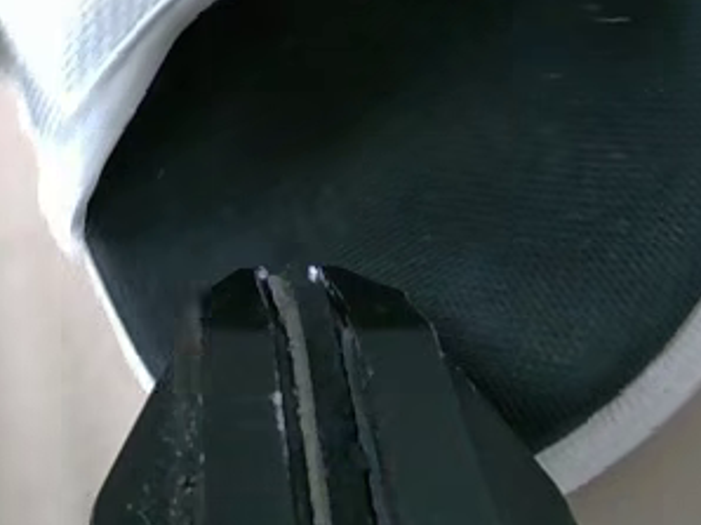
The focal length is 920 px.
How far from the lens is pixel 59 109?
0.099 m

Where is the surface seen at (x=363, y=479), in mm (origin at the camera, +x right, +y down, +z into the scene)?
(1, 15, 64)

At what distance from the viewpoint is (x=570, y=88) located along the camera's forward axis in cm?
10.1

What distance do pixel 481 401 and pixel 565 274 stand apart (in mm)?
26

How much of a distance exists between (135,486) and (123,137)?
0.059 meters

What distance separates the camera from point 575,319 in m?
0.094

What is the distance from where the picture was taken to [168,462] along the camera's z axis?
0.064 m

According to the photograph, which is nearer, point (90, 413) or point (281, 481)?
point (281, 481)

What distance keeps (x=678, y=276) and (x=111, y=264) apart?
63 mm

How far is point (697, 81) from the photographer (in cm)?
9.9

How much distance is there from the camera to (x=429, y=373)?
7.3 cm

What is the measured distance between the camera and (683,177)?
9.6 centimetres

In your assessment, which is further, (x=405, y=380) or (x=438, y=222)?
(x=438, y=222)

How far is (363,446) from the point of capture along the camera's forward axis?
0.066 m

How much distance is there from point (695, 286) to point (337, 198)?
0.121ft

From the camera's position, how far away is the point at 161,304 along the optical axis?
10.6 cm

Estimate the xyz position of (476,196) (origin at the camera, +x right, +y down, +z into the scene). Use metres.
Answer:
(0.013, -0.007, 0.100)

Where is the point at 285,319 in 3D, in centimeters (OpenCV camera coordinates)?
(-0.5, 0.5, 7.7)

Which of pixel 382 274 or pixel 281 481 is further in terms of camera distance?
pixel 382 274

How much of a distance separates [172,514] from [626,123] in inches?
2.49
